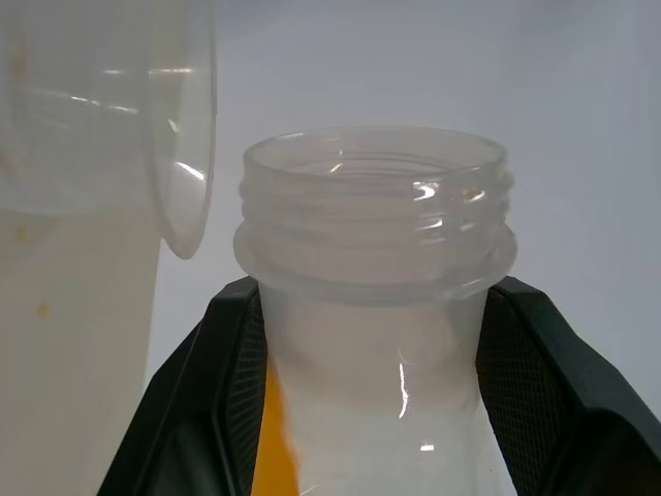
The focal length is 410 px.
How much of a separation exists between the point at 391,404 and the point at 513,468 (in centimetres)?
2.5

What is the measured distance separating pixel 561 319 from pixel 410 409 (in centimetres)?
3.6

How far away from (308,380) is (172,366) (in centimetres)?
3.0

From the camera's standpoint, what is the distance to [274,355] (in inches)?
3.32

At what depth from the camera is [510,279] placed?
0.081m

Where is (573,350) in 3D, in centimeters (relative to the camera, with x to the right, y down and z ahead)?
(3.9, 1.6, 6.4)

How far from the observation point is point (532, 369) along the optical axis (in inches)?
2.60

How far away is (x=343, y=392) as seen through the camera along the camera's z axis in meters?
0.084

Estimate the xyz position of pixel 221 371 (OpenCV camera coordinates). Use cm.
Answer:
(-1.6, 1.9, 6.3)

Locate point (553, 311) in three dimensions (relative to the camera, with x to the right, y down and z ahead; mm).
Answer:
(40, 11, 71)

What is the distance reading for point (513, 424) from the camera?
7.1 centimetres

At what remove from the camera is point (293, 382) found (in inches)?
3.37

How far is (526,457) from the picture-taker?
0.221 ft

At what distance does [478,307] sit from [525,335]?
0.039 ft

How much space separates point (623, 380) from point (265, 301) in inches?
2.35

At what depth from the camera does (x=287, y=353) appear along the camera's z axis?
82 millimetres

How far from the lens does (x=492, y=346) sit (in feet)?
0.257
